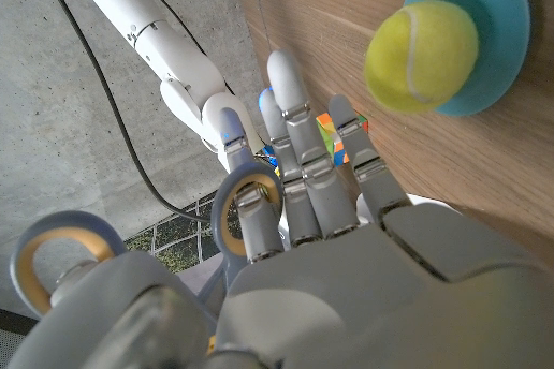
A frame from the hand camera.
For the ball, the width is 6.2 cm.
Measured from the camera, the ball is 14.2 cm away.
